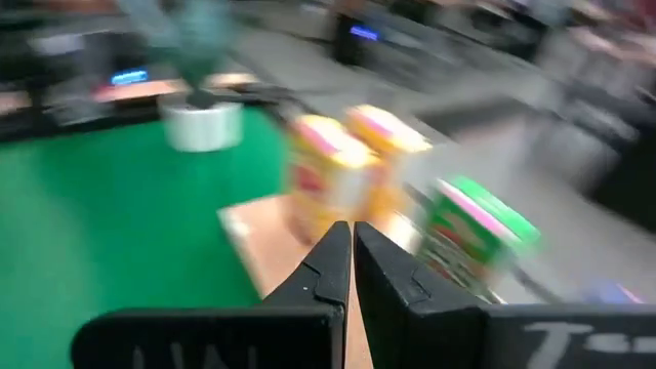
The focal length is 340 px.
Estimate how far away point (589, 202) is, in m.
2.109
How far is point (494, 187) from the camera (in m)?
2.157
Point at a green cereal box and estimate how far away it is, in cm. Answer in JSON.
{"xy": [479, 234], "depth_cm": 24.7}
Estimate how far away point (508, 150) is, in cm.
261.8
